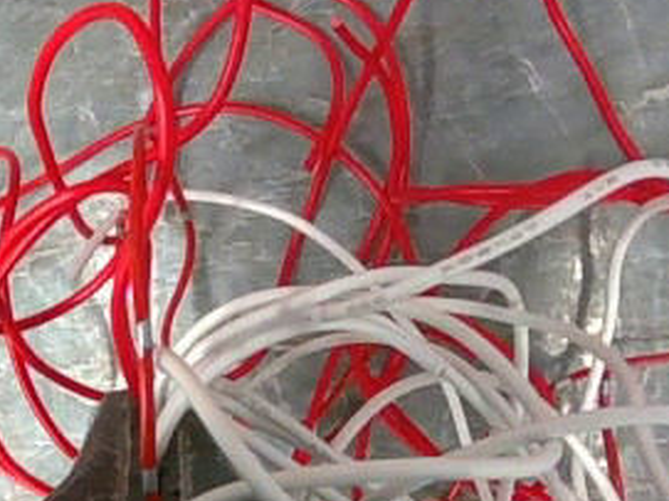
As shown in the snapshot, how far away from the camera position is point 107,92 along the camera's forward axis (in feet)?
0.60

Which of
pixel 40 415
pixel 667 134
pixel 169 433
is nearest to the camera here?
pixel 169 433

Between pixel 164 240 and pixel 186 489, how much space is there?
3.57 inches

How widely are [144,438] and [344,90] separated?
83 mm

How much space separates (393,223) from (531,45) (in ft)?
0.12

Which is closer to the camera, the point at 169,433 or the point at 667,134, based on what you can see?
the point at 169,433

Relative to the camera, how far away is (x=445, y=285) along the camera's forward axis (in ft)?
0.58

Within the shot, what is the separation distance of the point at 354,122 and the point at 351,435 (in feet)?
0.18

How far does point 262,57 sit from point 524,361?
0.07 meters

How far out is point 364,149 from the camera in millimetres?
178

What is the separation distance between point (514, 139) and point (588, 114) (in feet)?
0.04

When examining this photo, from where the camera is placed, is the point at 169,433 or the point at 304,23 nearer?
the point at 169,433

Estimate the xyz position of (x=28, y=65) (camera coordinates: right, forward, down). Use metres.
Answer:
(-0.060, 0.185, -0.037)

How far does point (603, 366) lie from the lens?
0.17m

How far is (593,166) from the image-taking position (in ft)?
0.57

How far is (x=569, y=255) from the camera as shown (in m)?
0.17

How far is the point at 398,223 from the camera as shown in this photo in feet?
0.58

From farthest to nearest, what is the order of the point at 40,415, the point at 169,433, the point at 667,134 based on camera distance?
the point at 40,415, the point at 667,134, the point at 169,433

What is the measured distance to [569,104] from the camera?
173 millimetres

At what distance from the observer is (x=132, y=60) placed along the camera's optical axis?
0.18 meters

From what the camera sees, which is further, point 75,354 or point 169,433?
point 75,354

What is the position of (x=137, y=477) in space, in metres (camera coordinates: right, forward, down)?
(-0.022, 0.105, 0.025)

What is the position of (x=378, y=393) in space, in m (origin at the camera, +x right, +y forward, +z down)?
(0.007, 0.173, 0.025)
